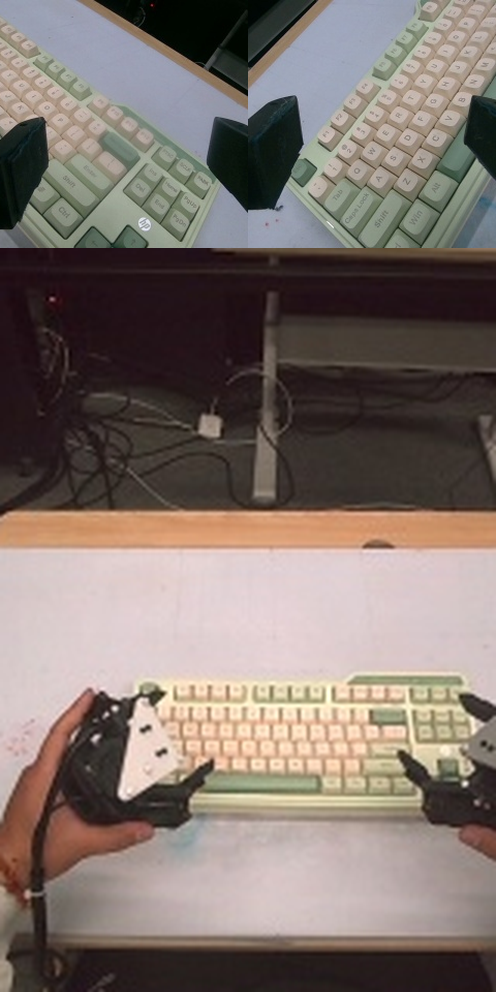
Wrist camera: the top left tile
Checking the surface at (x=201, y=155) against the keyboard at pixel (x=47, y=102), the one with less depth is the keyboard at pixel (x=47, y=102).
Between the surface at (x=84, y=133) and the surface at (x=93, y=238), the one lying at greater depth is the surface at (x=84, y=133).
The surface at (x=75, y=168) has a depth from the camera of 17.8 cm.
